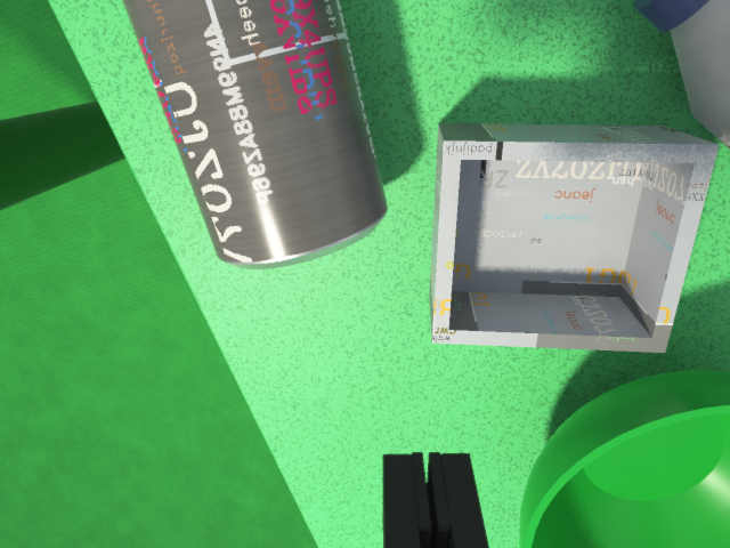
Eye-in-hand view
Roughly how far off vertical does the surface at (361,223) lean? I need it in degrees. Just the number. 39
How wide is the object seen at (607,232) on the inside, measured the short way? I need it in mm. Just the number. 73
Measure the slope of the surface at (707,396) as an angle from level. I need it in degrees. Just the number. 87
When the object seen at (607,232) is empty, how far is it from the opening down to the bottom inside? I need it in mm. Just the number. 39
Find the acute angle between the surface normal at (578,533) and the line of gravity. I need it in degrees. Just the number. 48
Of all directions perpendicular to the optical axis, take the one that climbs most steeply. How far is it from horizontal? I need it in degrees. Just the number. 24
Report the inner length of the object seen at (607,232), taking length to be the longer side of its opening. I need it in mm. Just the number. 84
